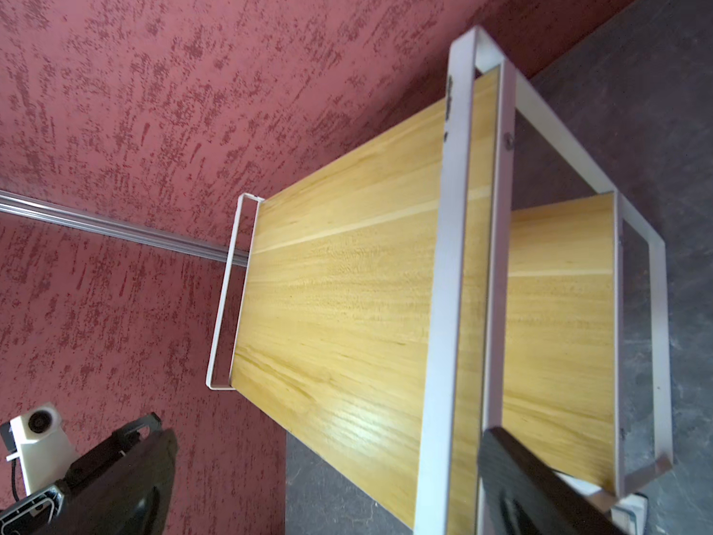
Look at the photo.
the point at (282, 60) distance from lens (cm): 45.8
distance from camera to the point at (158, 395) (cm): 73.7
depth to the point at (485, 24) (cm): 45.3
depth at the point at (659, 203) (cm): 37.9
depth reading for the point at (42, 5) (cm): 35.0
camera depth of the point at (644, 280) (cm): 37.7
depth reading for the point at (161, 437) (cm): 8.4
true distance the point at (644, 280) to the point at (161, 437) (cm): 46.1
